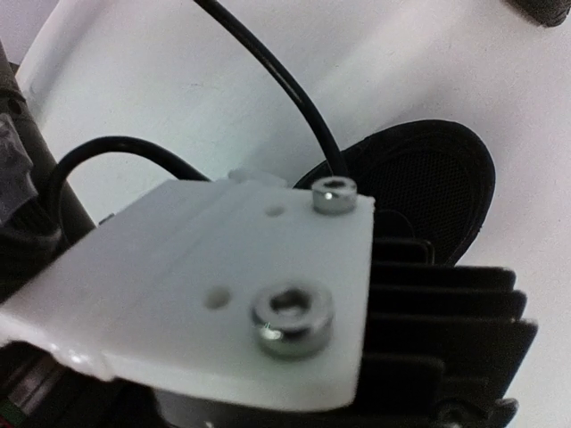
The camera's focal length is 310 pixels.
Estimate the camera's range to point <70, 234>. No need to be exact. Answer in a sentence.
It's about 70 mm away.

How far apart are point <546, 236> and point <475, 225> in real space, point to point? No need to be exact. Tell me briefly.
roughly 98 mm

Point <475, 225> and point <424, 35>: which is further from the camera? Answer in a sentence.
Point <424, 35> lies farther out.

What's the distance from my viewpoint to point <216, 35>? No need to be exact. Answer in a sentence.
I'd say 227 mm.

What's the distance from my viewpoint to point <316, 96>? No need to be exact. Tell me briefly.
Looks like 206 mm.

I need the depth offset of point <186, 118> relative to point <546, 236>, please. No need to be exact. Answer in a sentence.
Depth difference is 79 mm.

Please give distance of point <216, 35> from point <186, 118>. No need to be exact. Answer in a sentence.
I'd say 77 mm.

